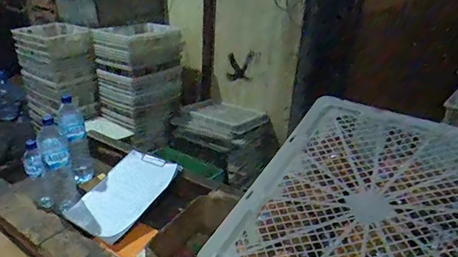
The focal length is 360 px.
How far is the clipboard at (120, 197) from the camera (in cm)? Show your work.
Opposite edges: (86, 231), (163, 159)
Physical size ≈ 33.2 cm
Size in pixels = √((163 - 86)² + (231 - 159)²) = 105 px
Depth = focal length × physical size / size in pixels = 360 × 33.2 / 105 = 113.8 cm
